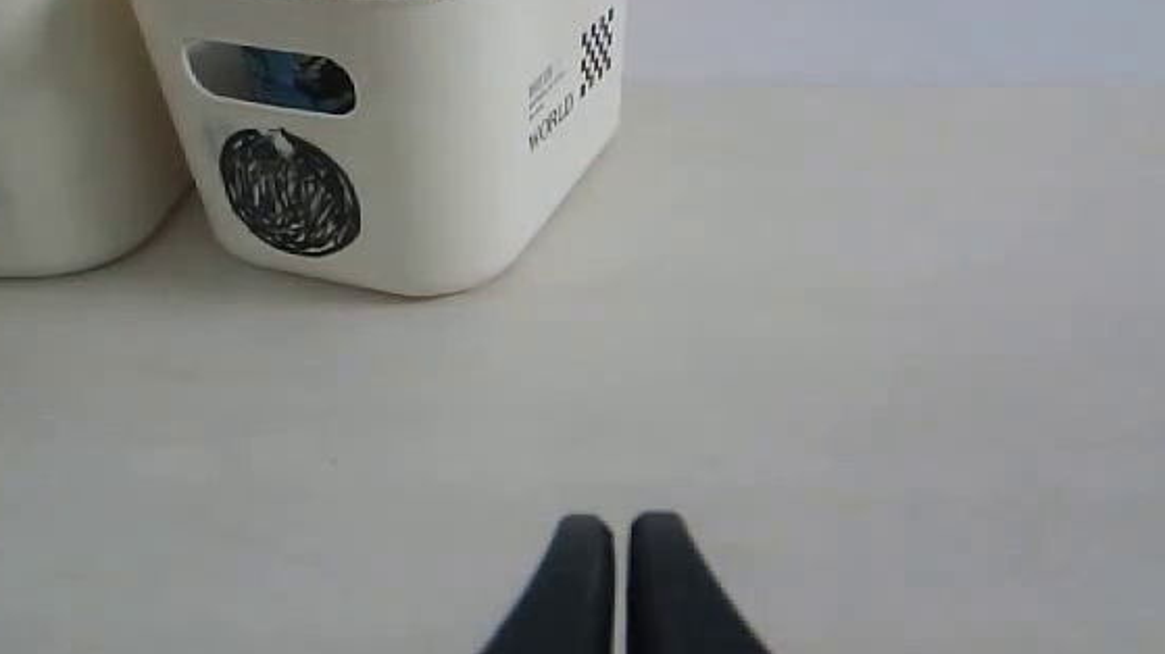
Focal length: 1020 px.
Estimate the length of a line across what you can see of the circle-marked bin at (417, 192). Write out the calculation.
True span: about 23.0 cm
Edge pixels: (161, 74), (620, 74)
Span in pixels = 620 - 161 = 459 px
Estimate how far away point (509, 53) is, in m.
0.419
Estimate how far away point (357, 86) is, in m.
0.397
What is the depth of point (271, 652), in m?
0.316
